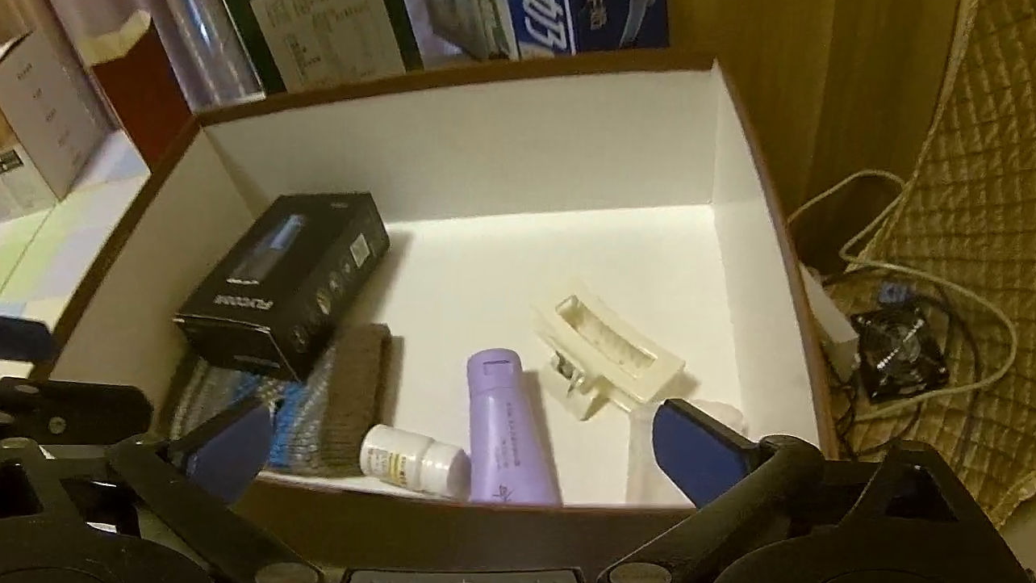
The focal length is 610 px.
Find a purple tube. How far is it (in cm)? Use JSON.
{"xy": [511, 463], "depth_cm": 27.1}
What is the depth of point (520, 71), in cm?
32.8
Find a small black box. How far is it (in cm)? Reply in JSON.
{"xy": [264, 314], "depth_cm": 30.9}
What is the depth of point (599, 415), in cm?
29.8
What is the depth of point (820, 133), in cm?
65.0
